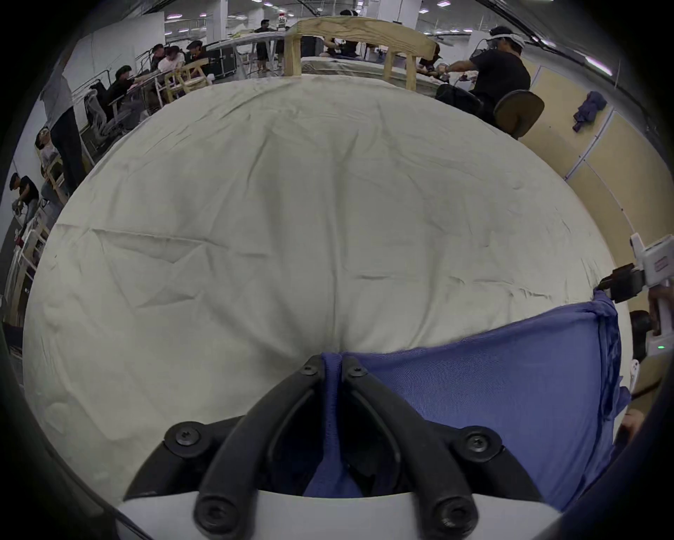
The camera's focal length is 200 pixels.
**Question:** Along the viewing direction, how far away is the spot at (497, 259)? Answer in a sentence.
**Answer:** Seen from the camera, the spot at (497, 259) lies at a depth of 0.140 m.

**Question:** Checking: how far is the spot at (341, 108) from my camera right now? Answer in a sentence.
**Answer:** Looking through the camera, the spot at (341, 108) is about 0.259 m away.

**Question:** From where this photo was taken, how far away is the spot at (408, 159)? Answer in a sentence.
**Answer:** The spot at (408, 159) appears at a camera distance of 0.193 m.

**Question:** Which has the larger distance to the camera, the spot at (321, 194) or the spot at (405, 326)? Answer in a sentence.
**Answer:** Checking the spot at (321, 194) against the spot at (405, 326), the farther from the camera turns out to be the spot at (321, 194).

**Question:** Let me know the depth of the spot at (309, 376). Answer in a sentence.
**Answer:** The distance from the camera to the spot at (309, 376) comes out to 0.082 m.

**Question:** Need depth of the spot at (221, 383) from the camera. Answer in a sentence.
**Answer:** The z-distance from the camera to the spot at (221, 383) is 0.083 m.

